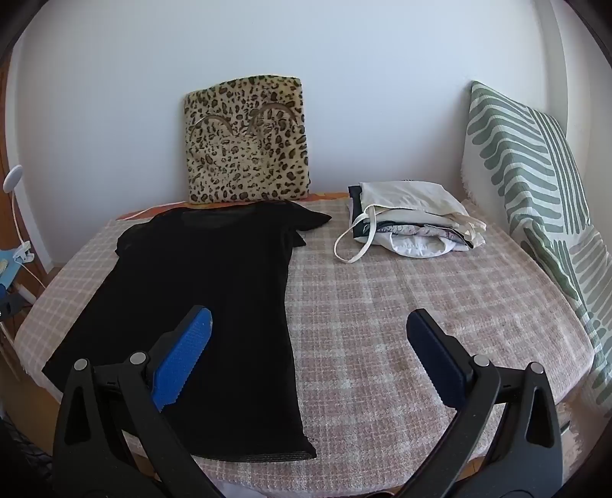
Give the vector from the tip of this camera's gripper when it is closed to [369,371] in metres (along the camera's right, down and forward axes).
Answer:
(0.065, 0.100, 0.087)

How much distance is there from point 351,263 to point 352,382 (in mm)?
206

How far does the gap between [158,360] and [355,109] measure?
712 mm

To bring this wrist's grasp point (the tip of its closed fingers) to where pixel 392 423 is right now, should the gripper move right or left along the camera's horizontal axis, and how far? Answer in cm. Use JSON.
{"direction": "right", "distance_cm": 7.9}

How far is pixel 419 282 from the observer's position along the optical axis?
329mm

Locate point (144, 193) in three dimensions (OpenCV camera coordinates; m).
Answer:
(-0.615, -0.184, 0.730)

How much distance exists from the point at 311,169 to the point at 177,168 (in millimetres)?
454

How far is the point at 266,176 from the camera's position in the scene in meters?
0.617

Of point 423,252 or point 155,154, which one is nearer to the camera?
point 423,252

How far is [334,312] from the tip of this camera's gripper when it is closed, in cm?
17.7

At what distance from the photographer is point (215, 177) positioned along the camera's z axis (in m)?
0.630

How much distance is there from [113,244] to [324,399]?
2.122ft

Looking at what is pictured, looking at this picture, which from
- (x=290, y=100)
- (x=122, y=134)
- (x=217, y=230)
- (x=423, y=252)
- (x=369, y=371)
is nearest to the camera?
(x=369, y=371)

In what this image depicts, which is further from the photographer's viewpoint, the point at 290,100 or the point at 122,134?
the point at 122,134

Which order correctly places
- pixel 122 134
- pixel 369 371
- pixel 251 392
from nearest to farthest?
pixel 251 392 < pixel 369 371 < pixel 122 134

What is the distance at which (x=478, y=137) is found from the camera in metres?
0.531

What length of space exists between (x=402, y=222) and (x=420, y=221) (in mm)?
37

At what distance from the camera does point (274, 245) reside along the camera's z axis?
16.23 inches

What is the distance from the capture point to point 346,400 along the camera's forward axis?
191 millimetres

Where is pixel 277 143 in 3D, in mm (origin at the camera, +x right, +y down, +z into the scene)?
(-78, -261, 586)

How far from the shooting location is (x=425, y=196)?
1.445 feet

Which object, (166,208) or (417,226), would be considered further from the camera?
(166,208)

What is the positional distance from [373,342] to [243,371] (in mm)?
149

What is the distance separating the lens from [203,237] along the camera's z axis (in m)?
0.455

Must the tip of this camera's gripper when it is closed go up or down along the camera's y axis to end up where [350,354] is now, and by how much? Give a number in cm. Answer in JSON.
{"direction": "down", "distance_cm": 8.8}

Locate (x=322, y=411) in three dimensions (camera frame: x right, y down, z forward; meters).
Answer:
(0.015, 0.161, 0.183)

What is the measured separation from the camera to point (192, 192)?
0.647 meters
